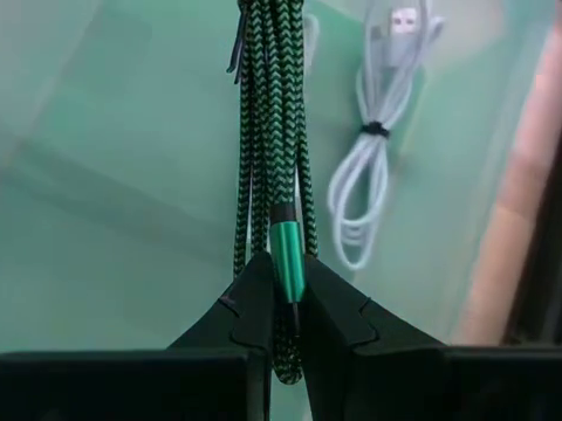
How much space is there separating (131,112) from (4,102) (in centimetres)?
5.5

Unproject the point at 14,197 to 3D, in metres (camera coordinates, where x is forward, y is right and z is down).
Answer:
(0.157, -0.117, -0.006)

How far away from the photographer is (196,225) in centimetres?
17.6

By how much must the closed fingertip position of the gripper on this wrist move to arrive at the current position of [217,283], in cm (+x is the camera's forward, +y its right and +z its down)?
(6.6, -3.2, 1.6)

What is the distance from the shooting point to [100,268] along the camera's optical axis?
0.536 feet

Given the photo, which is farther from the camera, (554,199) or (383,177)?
(554,199)

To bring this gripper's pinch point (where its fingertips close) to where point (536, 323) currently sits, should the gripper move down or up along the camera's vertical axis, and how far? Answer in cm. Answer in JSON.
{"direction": "down", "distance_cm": 3.9}

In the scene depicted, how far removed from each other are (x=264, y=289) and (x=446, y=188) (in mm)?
164

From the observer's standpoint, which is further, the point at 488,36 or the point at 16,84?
the point at 488,36

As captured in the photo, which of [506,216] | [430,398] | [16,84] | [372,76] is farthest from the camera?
[506,216]

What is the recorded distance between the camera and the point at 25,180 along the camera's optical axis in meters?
0.159

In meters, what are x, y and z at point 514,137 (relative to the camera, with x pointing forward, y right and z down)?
(0.228, 0.133, -0.042)

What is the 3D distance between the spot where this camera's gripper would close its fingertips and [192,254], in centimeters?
7.8

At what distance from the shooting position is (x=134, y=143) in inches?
6.80

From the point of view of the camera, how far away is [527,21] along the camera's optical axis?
0.787ft

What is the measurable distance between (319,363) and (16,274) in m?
0.144

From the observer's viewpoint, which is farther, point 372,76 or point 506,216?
point 506,216

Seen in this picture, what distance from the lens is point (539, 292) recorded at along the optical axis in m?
0.209

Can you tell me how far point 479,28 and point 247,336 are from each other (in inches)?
9.57

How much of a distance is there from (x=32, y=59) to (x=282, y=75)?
137 mm

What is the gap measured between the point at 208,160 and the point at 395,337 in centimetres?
13.7

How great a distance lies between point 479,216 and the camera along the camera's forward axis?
0.709 ft

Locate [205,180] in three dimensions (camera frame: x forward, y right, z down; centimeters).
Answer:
(17.9, -3.6, -1.4)

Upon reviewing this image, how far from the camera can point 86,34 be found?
17.2 cm

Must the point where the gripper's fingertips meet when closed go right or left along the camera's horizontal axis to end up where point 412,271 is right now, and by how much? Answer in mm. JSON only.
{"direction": "right", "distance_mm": 65}

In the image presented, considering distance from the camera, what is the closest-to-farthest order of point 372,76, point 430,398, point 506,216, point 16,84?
point 430,398 → point 16,84 → point 372,76 → point 506,216

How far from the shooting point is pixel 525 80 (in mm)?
234
